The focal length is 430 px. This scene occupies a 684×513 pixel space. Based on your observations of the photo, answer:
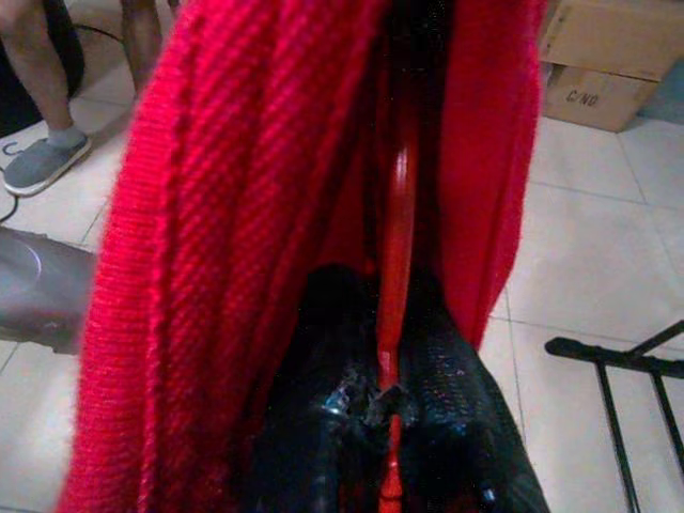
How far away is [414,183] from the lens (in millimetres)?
67

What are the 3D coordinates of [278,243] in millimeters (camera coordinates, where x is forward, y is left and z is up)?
(57, 8, 1)

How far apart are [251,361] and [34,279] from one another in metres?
0.29

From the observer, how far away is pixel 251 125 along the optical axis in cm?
5.4

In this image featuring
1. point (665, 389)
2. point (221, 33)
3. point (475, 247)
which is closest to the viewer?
point (221, 33)

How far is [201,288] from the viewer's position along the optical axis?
0.181 feet

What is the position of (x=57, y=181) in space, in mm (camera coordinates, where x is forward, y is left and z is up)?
(1182, 779, 196)

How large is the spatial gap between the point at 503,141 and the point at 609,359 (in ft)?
3.62

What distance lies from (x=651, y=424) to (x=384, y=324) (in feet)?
3.66

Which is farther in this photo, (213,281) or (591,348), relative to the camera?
(591,348)

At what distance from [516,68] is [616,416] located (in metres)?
1.07

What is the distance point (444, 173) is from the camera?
0.07m

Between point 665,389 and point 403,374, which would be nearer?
point 403,374

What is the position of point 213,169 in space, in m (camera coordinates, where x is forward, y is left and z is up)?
(0.054, 0.016, 0.010)

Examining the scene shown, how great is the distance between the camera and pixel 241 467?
0.07 meters

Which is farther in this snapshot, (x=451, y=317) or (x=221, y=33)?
(x=451, y=317)

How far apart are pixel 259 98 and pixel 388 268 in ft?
0.10

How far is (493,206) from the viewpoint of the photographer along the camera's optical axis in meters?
0.07

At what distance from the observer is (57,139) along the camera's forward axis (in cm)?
121.7

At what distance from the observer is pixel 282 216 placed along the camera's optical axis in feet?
0.19

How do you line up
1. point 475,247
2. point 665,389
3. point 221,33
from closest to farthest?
point 221,33
point 475,247
point 665,389

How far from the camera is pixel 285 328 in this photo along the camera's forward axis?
63 millimetres

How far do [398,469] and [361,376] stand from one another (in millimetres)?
14
